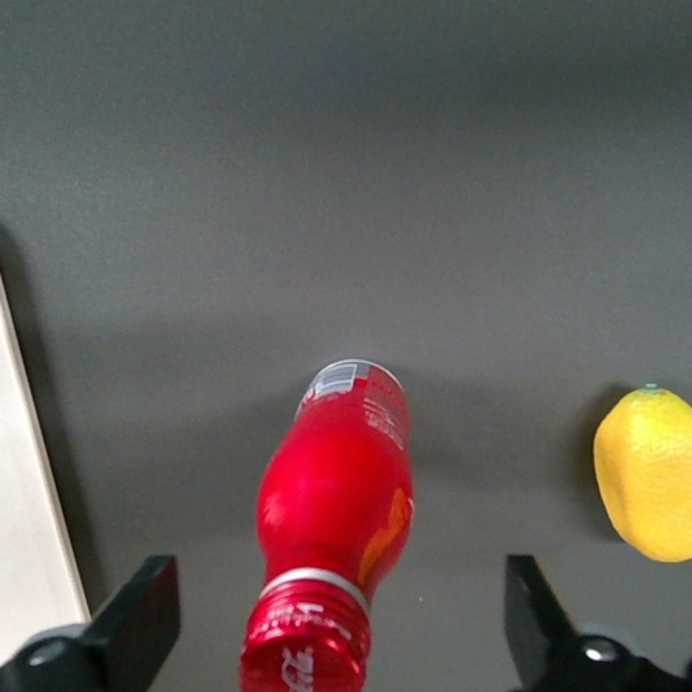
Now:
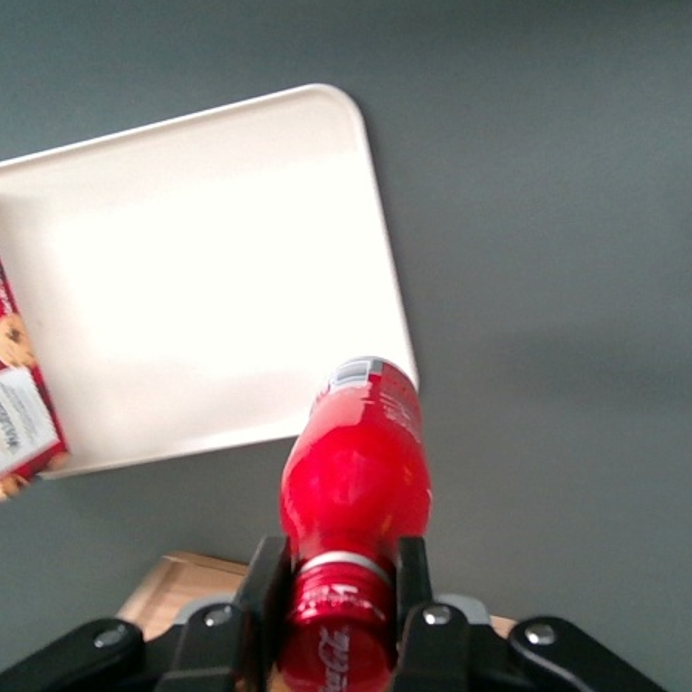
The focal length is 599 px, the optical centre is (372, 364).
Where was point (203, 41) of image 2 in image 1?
out of view
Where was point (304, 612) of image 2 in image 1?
moved
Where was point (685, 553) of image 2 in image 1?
out of view
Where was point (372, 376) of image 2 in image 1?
moved
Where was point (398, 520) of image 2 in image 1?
moved
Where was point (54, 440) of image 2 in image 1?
out of view
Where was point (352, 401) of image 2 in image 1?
moved
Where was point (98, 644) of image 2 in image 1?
on the gripper
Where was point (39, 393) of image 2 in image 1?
out of view
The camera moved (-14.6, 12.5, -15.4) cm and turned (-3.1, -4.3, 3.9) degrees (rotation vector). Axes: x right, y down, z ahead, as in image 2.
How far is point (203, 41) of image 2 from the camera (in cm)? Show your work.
Same point in image 1: out of view, so can't triangulate
Estimated depth ≈ 43.6 cm
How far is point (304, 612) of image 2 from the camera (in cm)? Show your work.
Same point in image 1: it moved, so can't triangulate
Estimated depth ≈ 12.7 cm
